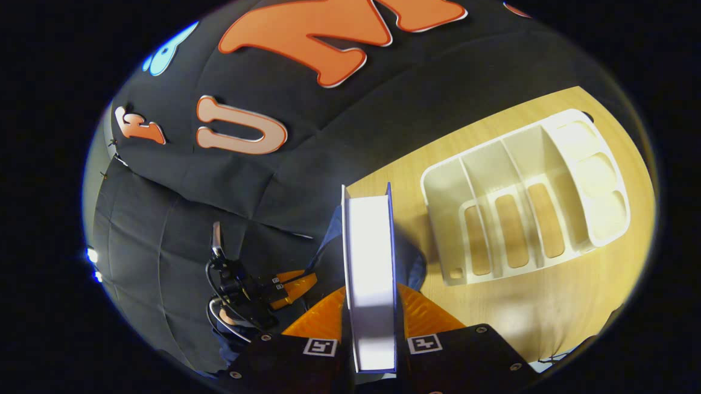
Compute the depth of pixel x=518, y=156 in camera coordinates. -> 23.4 cm.
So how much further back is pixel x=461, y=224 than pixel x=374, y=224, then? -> About 26.5 cm.
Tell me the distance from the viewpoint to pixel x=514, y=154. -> It's roughly 23.2 cm from the lens.
